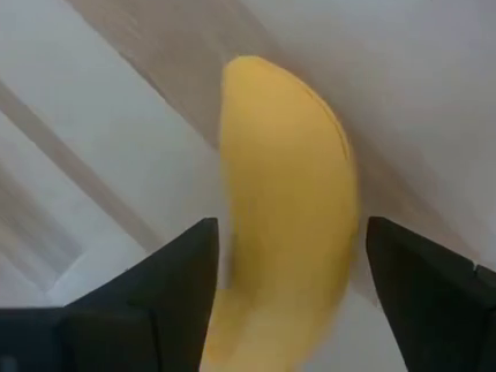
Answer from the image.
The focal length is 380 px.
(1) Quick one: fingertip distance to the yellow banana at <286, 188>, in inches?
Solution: 0.6
